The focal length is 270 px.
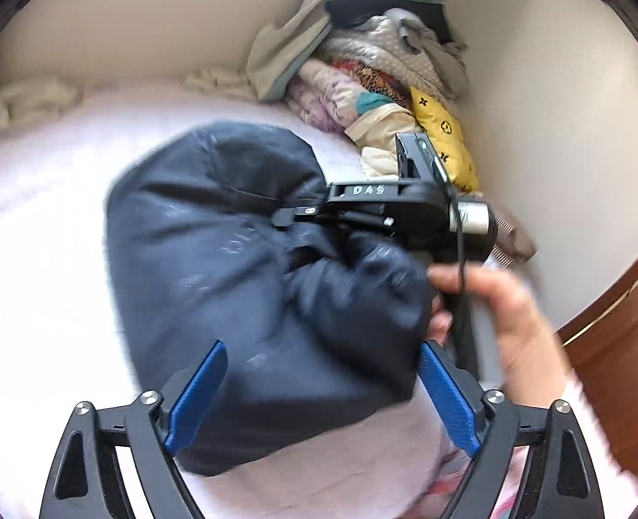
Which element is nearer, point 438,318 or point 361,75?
point 438,318

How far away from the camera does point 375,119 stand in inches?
24.88

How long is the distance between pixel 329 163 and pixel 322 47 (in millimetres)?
482

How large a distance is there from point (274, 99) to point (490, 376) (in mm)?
868

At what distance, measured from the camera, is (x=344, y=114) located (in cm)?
64.0

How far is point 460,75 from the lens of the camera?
69.6 centimetres

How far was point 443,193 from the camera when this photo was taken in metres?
0.173

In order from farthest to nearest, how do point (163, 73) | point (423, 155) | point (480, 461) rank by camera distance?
point (163, 73) → point (423, 155) → point (480, 461)

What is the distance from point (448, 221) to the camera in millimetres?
174

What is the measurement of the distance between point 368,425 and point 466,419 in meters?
0.220

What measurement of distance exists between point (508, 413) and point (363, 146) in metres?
0.736

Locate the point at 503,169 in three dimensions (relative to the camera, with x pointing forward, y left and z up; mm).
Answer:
(728, -647, 325)

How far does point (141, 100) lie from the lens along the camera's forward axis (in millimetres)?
493

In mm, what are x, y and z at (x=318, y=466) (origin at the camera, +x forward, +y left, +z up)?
(198, 1, -199)

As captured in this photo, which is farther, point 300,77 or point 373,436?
point 300,77

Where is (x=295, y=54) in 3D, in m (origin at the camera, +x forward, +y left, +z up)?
(0.629, 0.071, 0.630)

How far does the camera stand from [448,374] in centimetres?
8.9

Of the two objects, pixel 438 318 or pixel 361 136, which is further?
pixel 361 136

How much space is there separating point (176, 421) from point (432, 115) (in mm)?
847

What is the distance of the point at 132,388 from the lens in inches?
6.99

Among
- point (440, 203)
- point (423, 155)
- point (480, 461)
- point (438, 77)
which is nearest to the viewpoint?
point (480, 461)

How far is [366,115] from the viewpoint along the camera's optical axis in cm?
63.4

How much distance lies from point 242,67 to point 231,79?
0.105 metres
